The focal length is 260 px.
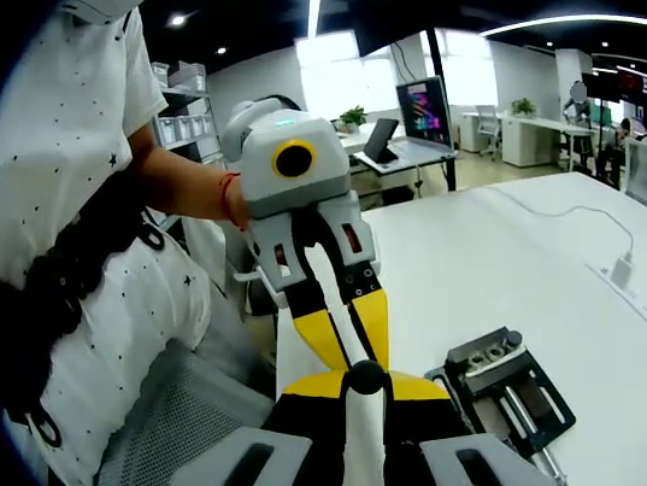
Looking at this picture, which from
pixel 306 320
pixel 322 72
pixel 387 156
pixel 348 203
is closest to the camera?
pixel 306 320

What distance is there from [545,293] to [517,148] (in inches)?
131.72

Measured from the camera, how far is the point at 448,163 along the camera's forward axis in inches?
32.47

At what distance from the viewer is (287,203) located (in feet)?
0.583

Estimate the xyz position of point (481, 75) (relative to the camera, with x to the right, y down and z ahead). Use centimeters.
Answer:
(272.9, -312.7, 325.2)

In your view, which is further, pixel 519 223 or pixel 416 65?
pixel 416 65

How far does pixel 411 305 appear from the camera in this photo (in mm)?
362

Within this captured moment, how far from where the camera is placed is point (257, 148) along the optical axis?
0.144 metres

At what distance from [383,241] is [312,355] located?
0.299m

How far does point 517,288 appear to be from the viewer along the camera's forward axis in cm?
31.4

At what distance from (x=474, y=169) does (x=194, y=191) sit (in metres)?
3.439

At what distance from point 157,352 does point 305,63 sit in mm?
4602

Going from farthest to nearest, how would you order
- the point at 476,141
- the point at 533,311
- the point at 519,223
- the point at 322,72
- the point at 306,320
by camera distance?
the point at 322,72, the point at 476,141, the point at 519,223, the point at 533,311, the point at 306,320

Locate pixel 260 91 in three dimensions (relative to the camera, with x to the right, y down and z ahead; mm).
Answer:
(-1156, -2588, 3757)

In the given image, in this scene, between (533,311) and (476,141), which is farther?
(476,141)

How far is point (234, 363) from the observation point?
0.303 m

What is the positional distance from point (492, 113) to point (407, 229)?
378.7 cm

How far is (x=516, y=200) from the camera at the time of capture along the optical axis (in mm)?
552

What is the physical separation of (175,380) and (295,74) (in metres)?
4.556

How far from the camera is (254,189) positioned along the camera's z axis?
0.161 meters

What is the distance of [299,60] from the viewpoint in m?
3.521

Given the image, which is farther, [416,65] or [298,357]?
[416,65]

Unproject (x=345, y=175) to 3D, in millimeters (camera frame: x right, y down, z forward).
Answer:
(15, -47, 175)
